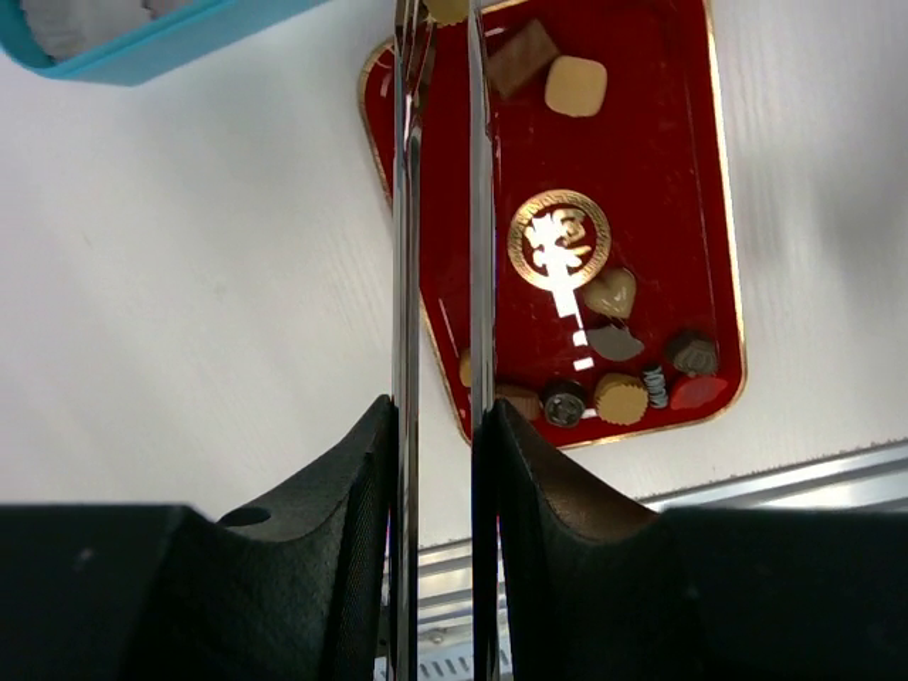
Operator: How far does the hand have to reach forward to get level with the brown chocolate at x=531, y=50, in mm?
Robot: 193
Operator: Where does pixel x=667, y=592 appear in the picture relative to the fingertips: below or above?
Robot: below
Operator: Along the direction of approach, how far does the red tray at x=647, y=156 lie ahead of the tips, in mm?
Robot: 176
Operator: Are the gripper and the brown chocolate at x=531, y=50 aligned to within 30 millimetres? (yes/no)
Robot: no
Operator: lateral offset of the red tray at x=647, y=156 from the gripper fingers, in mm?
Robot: right: 105
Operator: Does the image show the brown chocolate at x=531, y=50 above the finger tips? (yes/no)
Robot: yes
